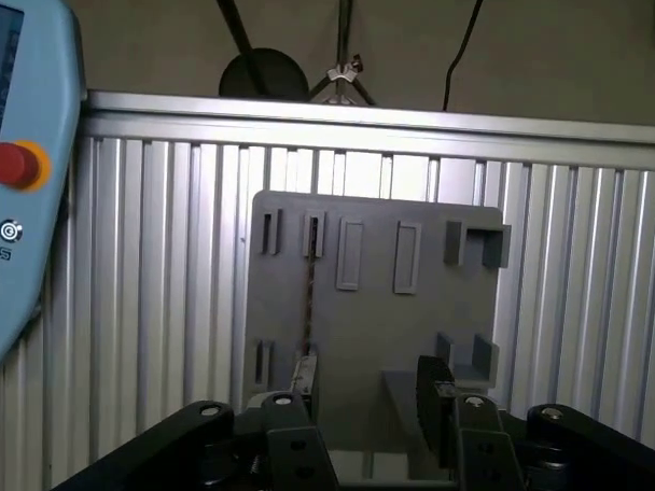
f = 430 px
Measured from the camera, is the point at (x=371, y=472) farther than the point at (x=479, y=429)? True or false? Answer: true
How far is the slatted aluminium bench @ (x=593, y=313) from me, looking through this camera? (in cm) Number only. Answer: 36.1
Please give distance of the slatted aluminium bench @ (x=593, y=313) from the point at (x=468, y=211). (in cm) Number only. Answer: 14.4
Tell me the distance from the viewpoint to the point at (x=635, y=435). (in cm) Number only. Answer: 36.6
